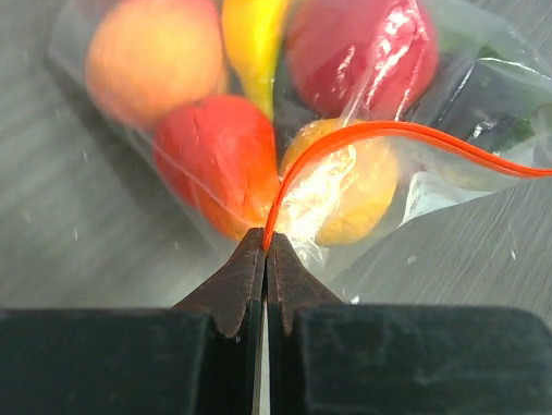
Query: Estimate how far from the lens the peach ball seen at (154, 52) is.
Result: I'd say 194 mm.
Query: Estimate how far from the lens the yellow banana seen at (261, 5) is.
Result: I'd say 201 mm.
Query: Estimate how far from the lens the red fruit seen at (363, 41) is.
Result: I'd say 189 mm.
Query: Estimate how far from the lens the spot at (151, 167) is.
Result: I'd say 248 mm.
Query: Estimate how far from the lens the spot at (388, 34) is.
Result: I'd say 192 mm.
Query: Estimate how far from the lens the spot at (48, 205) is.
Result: I'd say 220 mm.
